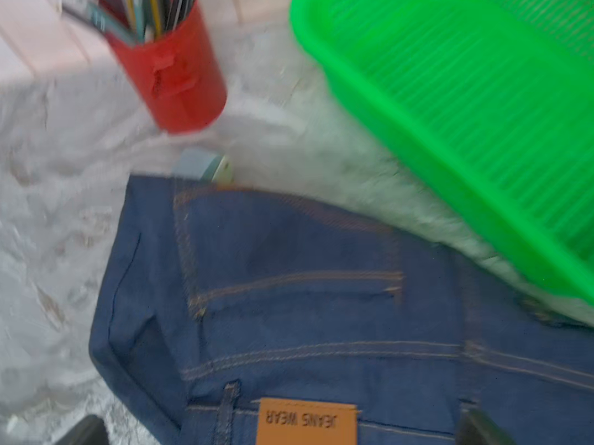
the spot at 146,96 z distance from camera: 36.6 cm
the spot at 387,8 camera depth: 42.2 cm
d(the spot at 265,422, the spot at 511,9): 47.4 cm
depth reading for the spot at 511,9: 42.8 cm
the spot at 62,259 distance to camera: 37.4 cm
the spot at 515,424 z-depth: 23.9 cm
